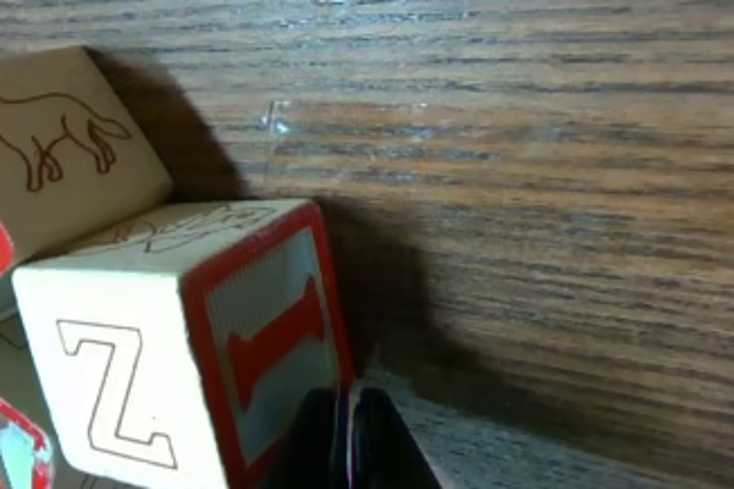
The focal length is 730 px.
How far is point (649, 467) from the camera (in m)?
0.09
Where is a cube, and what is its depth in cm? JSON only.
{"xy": [183, 314], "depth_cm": 7.8}
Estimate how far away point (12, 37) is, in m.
0.13
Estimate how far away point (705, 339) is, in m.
0.08
